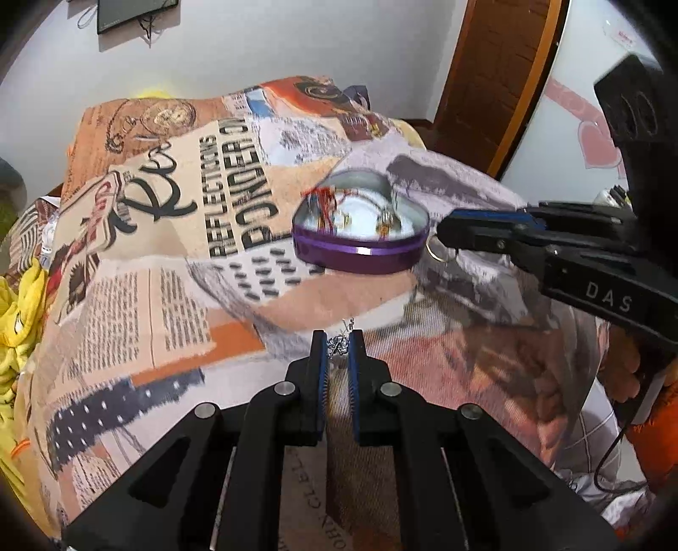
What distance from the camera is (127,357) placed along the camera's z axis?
0.323ft

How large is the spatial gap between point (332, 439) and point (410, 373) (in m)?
0.06

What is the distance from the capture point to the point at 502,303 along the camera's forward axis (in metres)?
0.18

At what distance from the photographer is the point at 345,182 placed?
0.741ft

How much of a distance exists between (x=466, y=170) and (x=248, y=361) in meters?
0.35

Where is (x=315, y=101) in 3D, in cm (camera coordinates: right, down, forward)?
(-6.5, -45.1, 57.4)

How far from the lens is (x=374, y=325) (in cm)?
16.5

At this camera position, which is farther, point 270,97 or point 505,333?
point 270,97

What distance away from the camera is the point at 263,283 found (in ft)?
0.59

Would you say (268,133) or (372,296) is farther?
(268,133)

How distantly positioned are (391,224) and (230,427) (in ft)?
0.55

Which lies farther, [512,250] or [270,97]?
[270,97]

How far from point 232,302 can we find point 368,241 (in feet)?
0.31

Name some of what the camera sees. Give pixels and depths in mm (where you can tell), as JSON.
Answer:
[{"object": "gold ring", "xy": [439, 248]}, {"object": "purple heart-shaped tin", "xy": [360, 250], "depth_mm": 173}, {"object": "wooden door", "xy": [500, 76], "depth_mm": 1156}]

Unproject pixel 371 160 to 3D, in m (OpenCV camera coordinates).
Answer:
(0.038, -0.138, 0.297)

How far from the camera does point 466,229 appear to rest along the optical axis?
0.12m

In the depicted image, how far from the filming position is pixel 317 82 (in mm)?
626

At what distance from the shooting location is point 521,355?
14.6 centimetres
